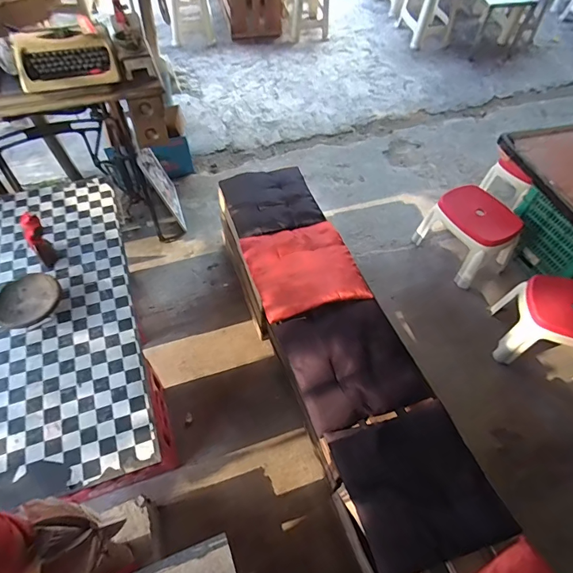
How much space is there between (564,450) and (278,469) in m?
1.20

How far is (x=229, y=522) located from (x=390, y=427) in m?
0.64

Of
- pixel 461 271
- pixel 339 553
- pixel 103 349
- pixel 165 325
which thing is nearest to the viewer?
pixel 103 349

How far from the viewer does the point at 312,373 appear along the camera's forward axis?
1.17 meters

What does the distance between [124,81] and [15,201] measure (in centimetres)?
54.3

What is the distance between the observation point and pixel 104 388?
38.11 inches

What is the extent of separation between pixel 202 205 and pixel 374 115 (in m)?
1.37

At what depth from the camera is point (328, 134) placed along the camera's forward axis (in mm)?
2538

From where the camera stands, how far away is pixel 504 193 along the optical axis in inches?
79.75

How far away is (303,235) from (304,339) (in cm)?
43.5

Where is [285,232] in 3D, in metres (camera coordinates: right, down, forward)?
(-0.005, -0.200, 1.489)

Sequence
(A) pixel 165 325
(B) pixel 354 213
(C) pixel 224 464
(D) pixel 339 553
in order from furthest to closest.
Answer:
(B) pixel 354 213 > (A) pixel 165 325 > (C) pixel 224 464 > (D) pixel 339 553

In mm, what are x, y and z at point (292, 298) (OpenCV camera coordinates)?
(20, 38, 1296)

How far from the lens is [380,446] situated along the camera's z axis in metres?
1.05

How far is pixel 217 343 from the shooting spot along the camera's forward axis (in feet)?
5.54

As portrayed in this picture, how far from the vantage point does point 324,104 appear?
8.811ft

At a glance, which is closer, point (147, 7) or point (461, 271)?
point (461, 271)

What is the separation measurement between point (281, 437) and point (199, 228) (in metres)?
1.10

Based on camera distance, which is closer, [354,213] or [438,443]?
[438,443]

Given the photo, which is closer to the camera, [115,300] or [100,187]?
[115,300]

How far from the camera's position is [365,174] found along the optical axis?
2319 millimetres

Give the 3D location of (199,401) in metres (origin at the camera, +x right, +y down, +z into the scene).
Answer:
(-0.332, 0.443, 1.536)

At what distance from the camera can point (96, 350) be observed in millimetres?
1021
